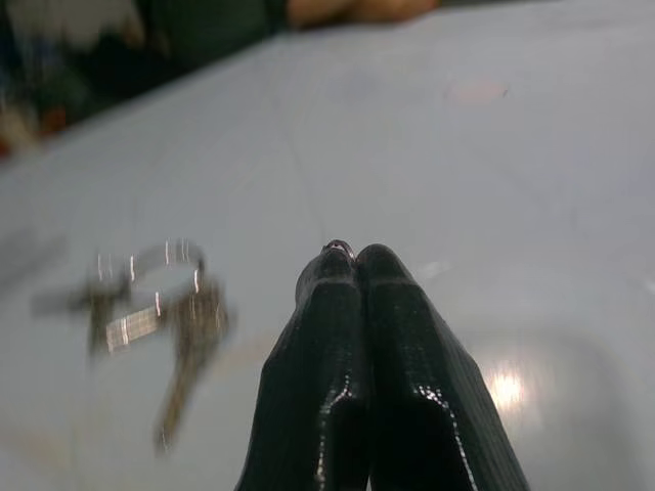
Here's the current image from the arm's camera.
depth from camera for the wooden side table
I don't see any wooden side table in this image.
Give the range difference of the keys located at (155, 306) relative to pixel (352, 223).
Around -3.3 cm.
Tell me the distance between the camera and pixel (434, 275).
Around 17.6 cm.
